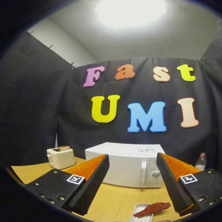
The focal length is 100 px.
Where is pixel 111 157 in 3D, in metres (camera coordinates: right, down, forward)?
(-0.008, 0.236, 0.406)

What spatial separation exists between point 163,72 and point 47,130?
1.474m

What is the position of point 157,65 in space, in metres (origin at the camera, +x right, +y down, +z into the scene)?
(0.514, -0.642, 1.002)

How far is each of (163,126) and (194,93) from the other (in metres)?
0.481

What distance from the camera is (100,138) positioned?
915 mm

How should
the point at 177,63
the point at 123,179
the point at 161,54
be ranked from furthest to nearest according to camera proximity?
the point at 161,54 → the point at 177,63 → the point at 123,179

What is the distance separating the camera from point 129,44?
207.8cm

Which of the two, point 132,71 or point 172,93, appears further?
point 132,71

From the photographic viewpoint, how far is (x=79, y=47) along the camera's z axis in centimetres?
219.8

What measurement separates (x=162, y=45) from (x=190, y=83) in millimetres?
1888

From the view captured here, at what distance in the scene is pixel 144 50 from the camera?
2103 mm

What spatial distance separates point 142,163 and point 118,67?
120.0 cm

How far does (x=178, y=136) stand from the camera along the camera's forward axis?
62.0 centimetres

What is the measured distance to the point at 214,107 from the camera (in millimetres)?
514

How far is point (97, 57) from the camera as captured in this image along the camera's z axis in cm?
280.2

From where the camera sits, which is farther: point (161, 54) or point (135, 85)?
point (161, 54)

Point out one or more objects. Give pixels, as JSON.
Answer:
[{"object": "small white tray", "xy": [141, 206]}]

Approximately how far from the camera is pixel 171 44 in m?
1.595
